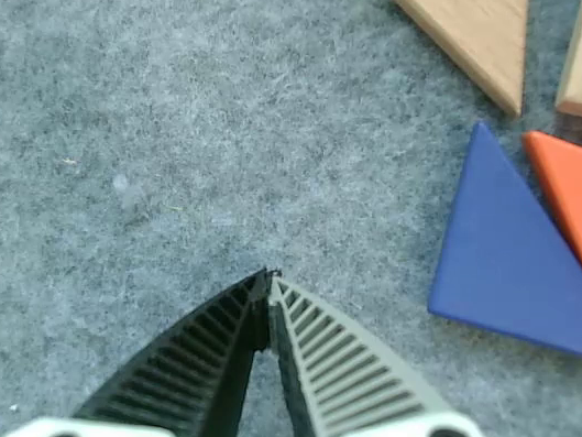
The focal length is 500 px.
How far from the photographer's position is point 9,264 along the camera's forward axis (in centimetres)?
15.7

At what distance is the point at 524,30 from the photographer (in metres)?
0.117

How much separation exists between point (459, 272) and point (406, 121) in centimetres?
4.2

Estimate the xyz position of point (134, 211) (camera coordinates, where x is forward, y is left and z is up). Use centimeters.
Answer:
(14.7, 4.7, 0.2)

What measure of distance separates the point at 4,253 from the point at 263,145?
9.0cm

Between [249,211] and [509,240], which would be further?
[249,211]

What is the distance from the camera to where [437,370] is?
0.418 feet

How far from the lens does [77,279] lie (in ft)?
0.495

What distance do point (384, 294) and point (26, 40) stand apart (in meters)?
0.136

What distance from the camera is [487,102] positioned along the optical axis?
0.127 m

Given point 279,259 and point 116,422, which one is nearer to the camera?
point 116,422

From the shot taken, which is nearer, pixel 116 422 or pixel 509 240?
pixel 116 422

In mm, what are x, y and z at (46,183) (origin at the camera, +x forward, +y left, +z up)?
(154, 76, 11)

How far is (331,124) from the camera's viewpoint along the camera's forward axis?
13.5 centimetres

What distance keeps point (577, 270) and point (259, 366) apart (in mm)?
81

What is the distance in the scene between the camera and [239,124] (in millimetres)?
141

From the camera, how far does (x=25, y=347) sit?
0.506 feet

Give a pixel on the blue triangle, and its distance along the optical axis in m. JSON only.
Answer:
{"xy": [515, 248], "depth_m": 0.115}
